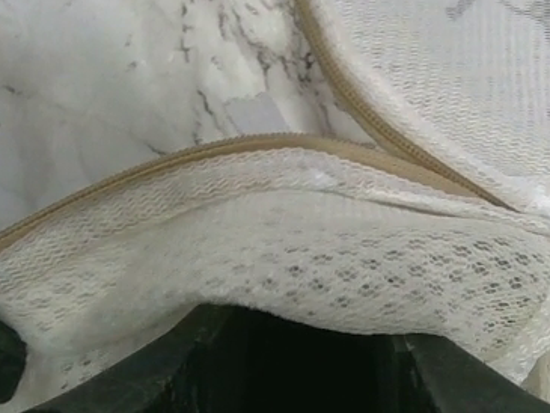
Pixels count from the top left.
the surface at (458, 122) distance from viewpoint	0.15 meters.
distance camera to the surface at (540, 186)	0.14 meters.
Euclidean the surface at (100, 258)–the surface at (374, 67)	0.08 meters.
